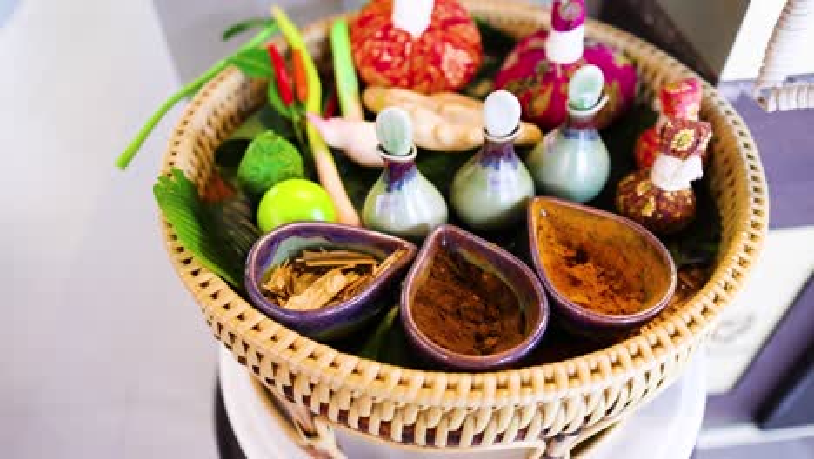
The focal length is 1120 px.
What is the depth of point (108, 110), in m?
0.914
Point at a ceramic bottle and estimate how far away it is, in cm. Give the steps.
Pixel: (494, 171)
Opposite edges: (486, 230), (507, 91)
Span in pixels = sqrt((507 - 486)^2 + (230 - 91)^2) = 141 px
Physical span ≈ 9.0 cm
Distance = focal length * physical span / span in pixels = 1120 * 9.0 / 141 = 71.5 cm
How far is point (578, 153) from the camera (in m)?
0.723
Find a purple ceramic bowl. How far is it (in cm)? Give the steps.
Pixel: (326, 239)
Opposite edges: (244, 277), (406, 268)
Span in pixels = sqrt((406 - 244)^2 + (277 - 268)^2) = 162 px
Physical span ≈ 9.9 cm
Distance = focal length * physical span / span in pixels = 1120 * 9.9 / 162 = 68.4 cm
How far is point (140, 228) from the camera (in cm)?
95.8
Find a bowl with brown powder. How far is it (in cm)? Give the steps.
Pixel: (472, 303)
Opposite edges: (414, 263), (533, 348)
Span in pixels = sqrt((533 - 414)^2 + (348 - 263)^2) = 146 px
Physical span ≈ 8.8 cm
Distance = focal length * physical span / span in pixels = 1120 * 8.8 / 146 = 67.5 cm
